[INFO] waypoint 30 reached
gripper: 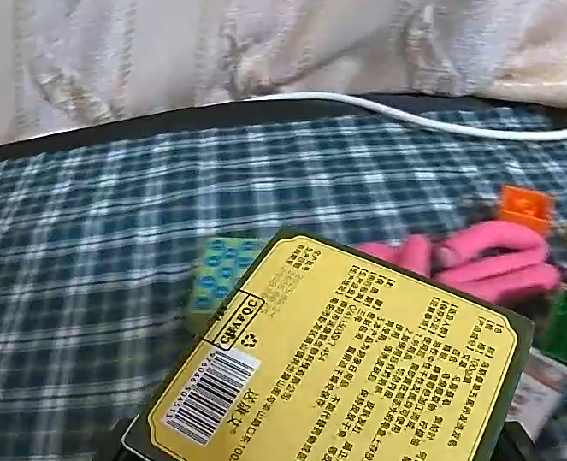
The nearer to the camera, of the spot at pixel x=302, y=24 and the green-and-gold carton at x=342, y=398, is the green-and-gold carton at x=342, y=398.
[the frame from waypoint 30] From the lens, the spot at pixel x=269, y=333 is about 106 mm away.
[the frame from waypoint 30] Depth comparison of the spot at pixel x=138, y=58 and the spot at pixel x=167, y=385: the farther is the spot at pixel x=138, y=58.
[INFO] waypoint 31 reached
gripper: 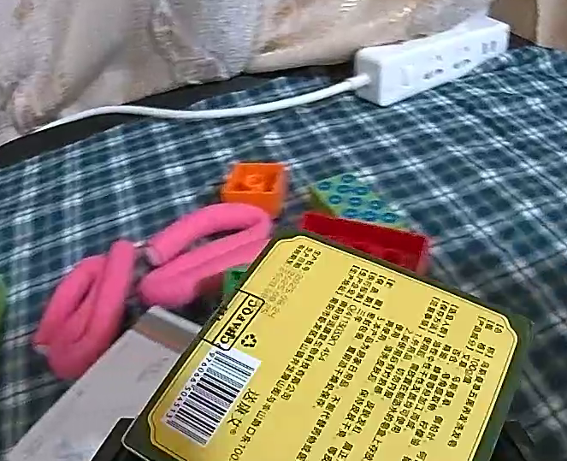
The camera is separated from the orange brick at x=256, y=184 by 312 mm.
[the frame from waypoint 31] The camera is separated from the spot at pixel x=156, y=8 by 385 mm.
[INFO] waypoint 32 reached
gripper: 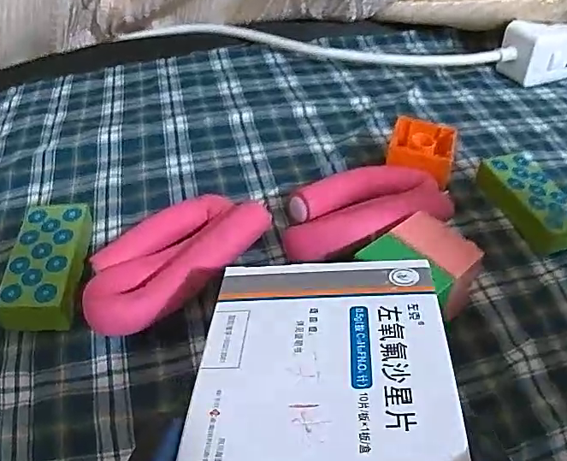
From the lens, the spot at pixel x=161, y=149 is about 283 mm away.
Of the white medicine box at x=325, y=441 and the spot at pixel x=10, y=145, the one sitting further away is the spot at pixel x=10, y=145.
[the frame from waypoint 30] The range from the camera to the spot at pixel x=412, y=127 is 433 mm.
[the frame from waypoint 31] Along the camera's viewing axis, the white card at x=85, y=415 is 193 mm out.
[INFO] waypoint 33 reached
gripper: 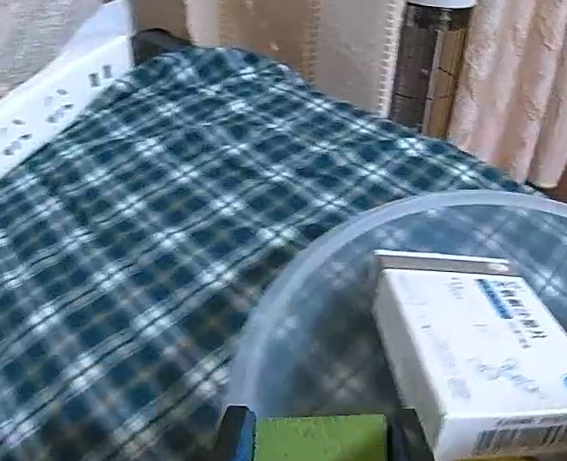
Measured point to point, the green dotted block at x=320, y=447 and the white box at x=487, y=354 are 74 mm apart.
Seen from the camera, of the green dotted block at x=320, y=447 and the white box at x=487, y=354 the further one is the white box.
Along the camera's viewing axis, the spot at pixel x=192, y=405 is 192 mm out.
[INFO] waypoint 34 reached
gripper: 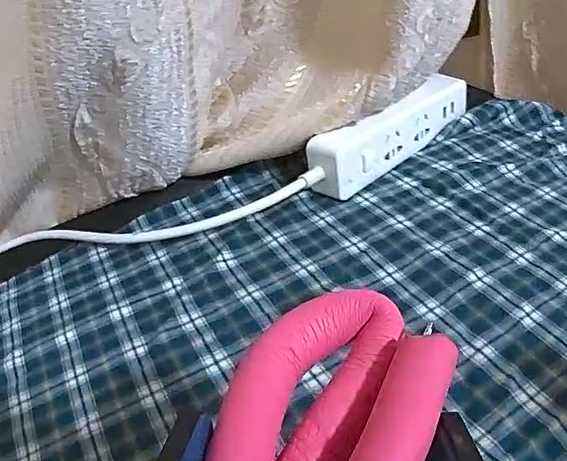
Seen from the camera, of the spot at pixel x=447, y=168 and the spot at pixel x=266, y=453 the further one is the spot at pixel x=447, y=168.
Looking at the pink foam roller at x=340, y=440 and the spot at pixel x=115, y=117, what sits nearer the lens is the pink foam roller at x=340, y=440.
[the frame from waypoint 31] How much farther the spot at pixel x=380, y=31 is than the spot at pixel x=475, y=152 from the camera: 55 mm.
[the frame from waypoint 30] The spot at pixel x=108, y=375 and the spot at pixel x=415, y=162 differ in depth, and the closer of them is the spot at pixel x=108, y=375.
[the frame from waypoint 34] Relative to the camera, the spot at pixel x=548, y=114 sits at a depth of 455 mm.
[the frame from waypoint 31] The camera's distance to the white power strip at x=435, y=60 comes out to 432 mm.
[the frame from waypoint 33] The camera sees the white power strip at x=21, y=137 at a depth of 319 mm.
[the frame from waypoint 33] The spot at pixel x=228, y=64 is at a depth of 397 mm.
